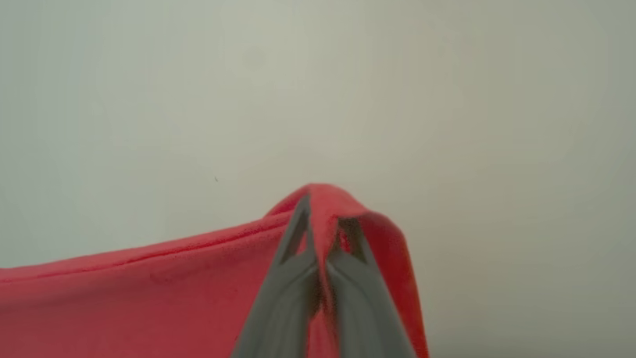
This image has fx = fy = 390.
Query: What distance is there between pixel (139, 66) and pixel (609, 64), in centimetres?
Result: 60.7 centimetres
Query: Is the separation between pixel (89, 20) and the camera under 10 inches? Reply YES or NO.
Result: NO
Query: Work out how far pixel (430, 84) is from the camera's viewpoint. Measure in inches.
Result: 17.4 inches
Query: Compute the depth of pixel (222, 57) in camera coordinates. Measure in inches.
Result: 21.1 inches
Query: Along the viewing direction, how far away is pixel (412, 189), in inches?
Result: 19.5 inches
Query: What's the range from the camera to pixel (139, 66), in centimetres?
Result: 59.7 centimetres
